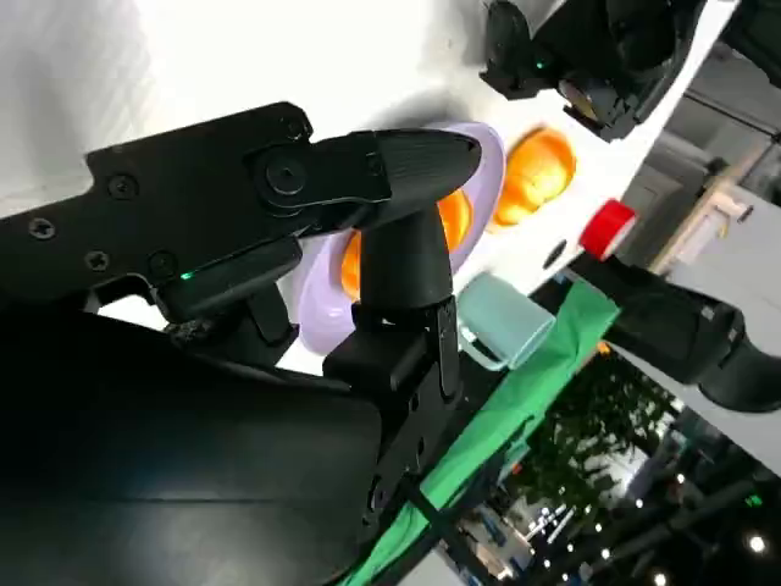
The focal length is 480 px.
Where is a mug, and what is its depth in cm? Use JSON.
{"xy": [505, 319], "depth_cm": 53.4}
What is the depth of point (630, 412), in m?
3.715
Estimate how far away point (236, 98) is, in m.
0.196
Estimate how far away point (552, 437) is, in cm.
374.5
